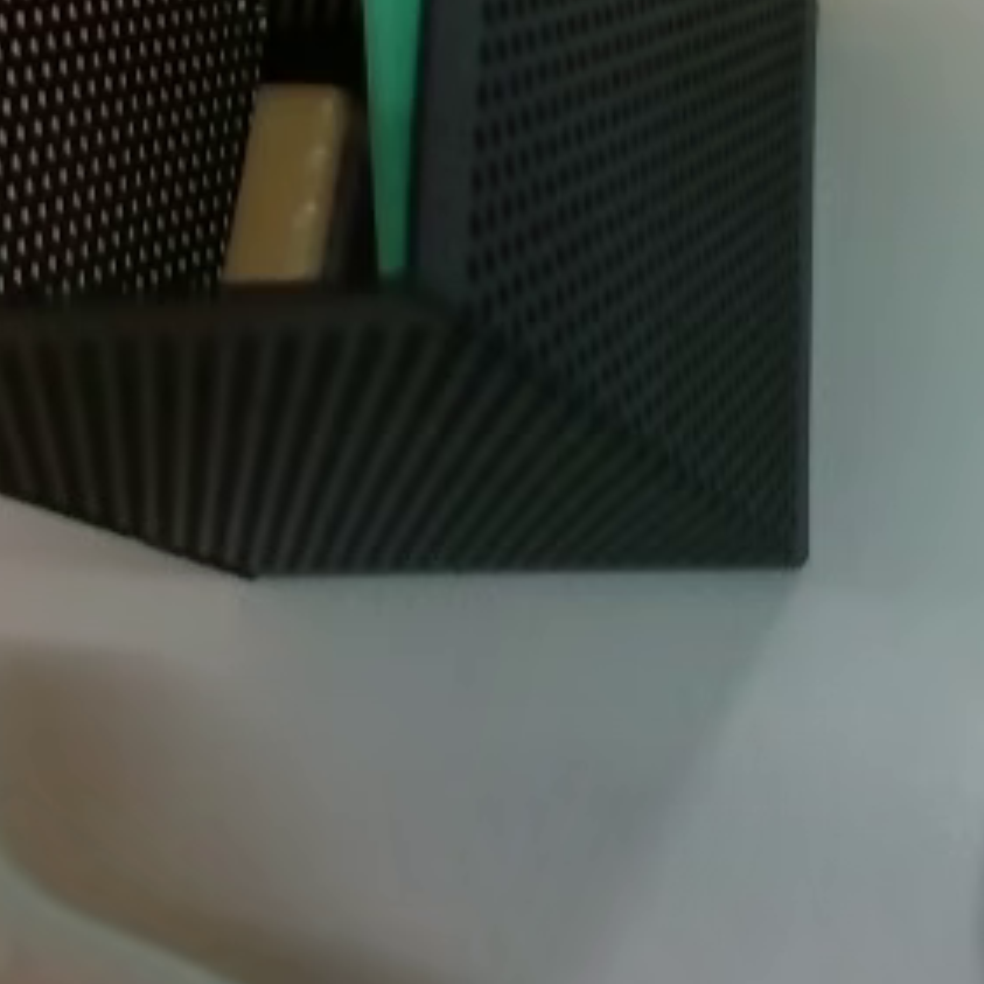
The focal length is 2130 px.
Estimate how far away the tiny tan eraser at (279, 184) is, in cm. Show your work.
Actual size: about 1.1 cm
Opposite edges: (244, 178), (334, 195)
Apparent size = sqrt((334 - 244)^2 + (195 - 178)^2) = 92 px
Depth = focal length * actual size / apparent size = 2130 * 1.1 / 92 = 25.5 cm
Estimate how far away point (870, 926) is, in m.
0.22
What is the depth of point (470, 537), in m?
0.23
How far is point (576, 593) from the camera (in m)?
0.24
